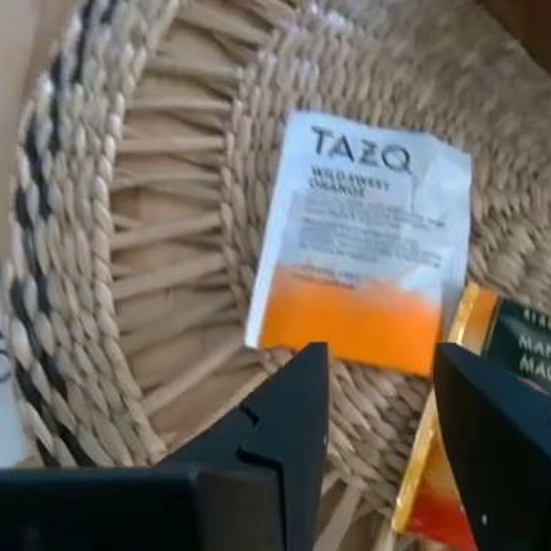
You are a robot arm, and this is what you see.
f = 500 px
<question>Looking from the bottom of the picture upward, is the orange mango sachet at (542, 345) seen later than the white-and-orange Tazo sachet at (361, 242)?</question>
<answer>no</answer>
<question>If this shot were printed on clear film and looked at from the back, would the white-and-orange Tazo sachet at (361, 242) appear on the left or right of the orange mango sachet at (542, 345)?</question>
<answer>right</answer>
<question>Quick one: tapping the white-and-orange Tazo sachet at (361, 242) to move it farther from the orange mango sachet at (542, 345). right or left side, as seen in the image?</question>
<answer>right</answer>
